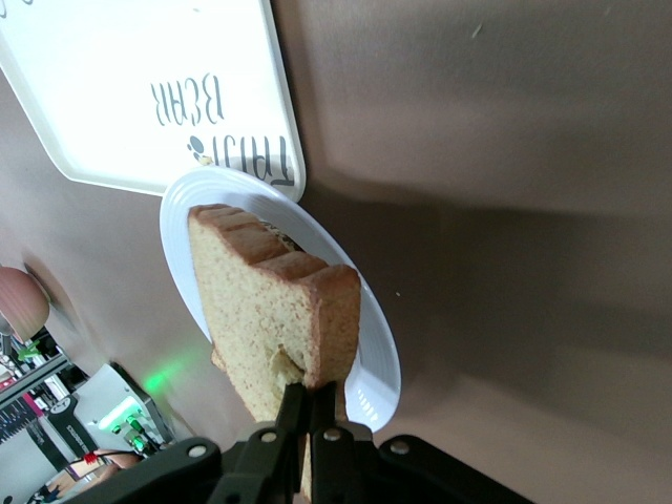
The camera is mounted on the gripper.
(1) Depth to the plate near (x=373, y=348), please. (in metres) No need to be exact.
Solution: roughly 0.23 m
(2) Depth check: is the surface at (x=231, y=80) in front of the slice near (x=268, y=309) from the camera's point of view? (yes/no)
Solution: no
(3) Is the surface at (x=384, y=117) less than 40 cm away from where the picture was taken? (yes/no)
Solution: yes
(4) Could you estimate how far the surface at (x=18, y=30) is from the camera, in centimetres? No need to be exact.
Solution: roughly 36 cm
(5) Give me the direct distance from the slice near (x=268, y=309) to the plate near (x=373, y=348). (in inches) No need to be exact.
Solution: roughly 4 in
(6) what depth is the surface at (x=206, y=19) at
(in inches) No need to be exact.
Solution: roughly 9 in
